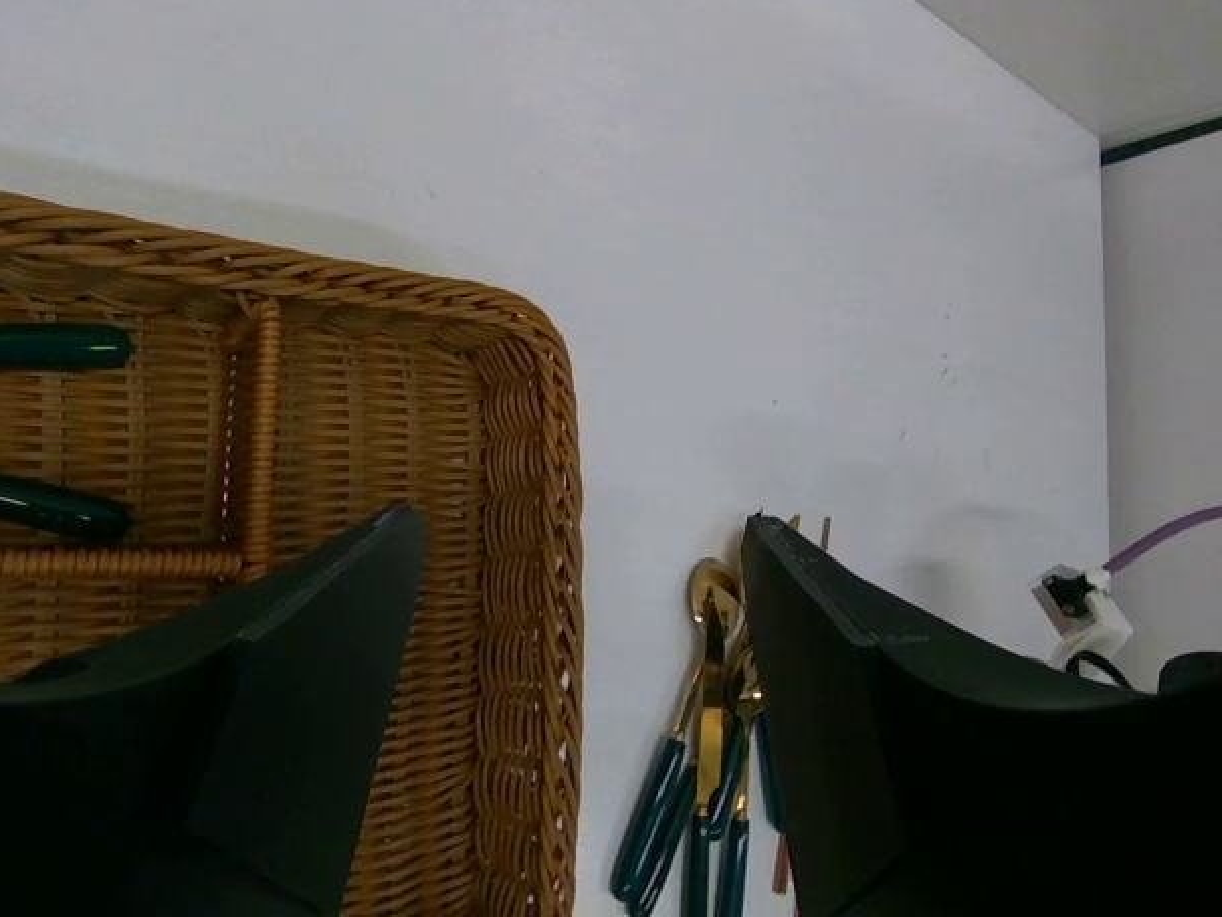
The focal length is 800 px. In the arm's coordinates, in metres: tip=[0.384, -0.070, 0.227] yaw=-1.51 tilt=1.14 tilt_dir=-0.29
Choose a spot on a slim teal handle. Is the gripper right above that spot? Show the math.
Slim teal handle: pixel (641, 845)
Where the gripper would land: (278, 536)
Gap right in the picture ≈ 0.189 m
Gap up in the picture ≈ -0.153 m
Picture right, in the arm's axes = (cos(yaw), sin(yaw)) = (cos(-1.51), sin(-1.51)) = (0.061, -0.998)
Picture up, in the arm's axes = (-sin(yaw), cos(yaw)) = (0.998, 0.061)
Move = gap right × picture right + gap up × picture up = 0.189 × (0.061, -0.998) + (-0.153) × (0.998, 0.061) = (-0.141, -0.198) m
New position = tip + move = (0.384, -0.070) + (-0.141, -0.198) = (0.243, -0.268) m
Distance to move = √((-0.141)² + (-0.198)²) = 0.243 m
Lined up (within 0.02 m)? 0.243 ≥ 0.02, so no
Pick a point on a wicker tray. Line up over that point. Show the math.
Wicker tray: pixel (295, 392)
Where the gripper would land: (278, 536)
Gap right in the picture ≈ 0.002 m
Gap up in the picture ≈ 0.057 m
Picture right, in the arm's axes = (cos(yaw), sin(yaw)) = (cos(-1.51), sin(-1.51)) = (0.061, -0.998)
Picture up, in the arm's axes = (-sin(yaw), cos(yaw)) = (0.998, 0.061)
Move = gap right × picture right + gap up × picture up = 0.002 × (0.061, -0.998) + 0.057 × (0.998, 0.061) = (0.057, 0.001) m
New position = tip + move = (0.384, -0.070) + (0.057, 0.001) = (0.441, -0.069) m
Distance to move = √(0.057² + 0.001²) = 0.057 m
Lined up to begin with (within 0.02 m)? 0.057 ≥ 0.02, so no
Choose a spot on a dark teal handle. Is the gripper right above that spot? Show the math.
Dark teal handle: pixel (23, 501)
Where the gripper would land: (278, 536)
Gap right in the picture ≈ -0.084 m
Gap up in the picture ≈ 0.009 m
Picture right, in the arm's axes = (cos(yaw), sin(yaw)) = (cos(-1.51), sin(-1.51)) = (0.061, -0.998)
Picture up, in the arm's axes = (-sin(yaw), cos(yaw)) = (0.998, 0.061)
Move = gap right × picture right + gap up × picture up = -0.084 × (0.061, -0.998) + 0.009 × (0.998, 0.061) = (0.004, 0.084) m
New position = tip + move = (0.384, -0.070) + (0.004, 0.084) = (0.388, 0.014) m
Distance to move = √(0.004² + 0.084²) = 0.084 m
Lined up (within 0.02 m)? 0.084 ≥ 0.02, so no
